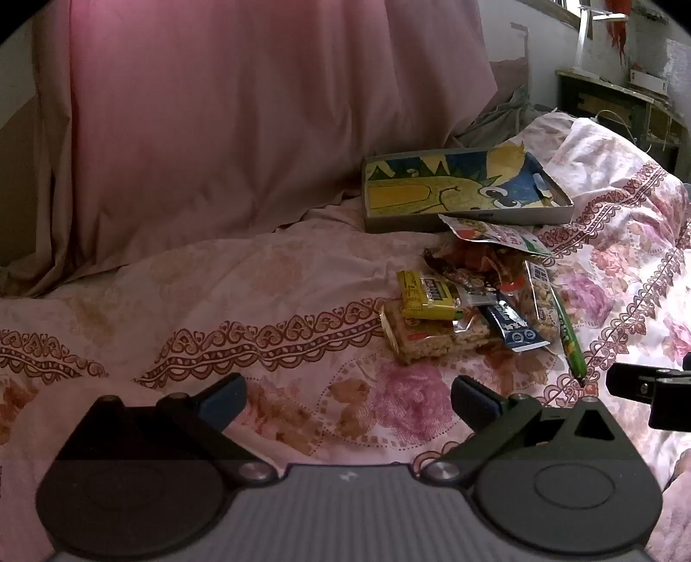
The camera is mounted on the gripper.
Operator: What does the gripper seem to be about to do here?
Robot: It seems to be about to pick up or sort packaged items piled on a bed.
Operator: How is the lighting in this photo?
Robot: Dim and uneven, brighter on the right
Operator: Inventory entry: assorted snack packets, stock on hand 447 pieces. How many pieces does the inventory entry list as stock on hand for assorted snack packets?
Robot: 447 pieces
Operator: Which is closer to the camera if you compare the dark blue sachet at pixel <514, 329> and the shallow cartoon-printed box at pixel <458, 186>?
Robot: the dark blue sachet
Operator: Please determine how far apart point <174, 253> and the green stick at pixel <572, 342> are.
Robot: 51.6cm
Operator: What's the length of the vector from the dark blue sachet at pixel <514, 329> to point <127, 189>?
Robot: 60.8cm
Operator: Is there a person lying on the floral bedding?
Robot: No, nobody is lying on the bedding.
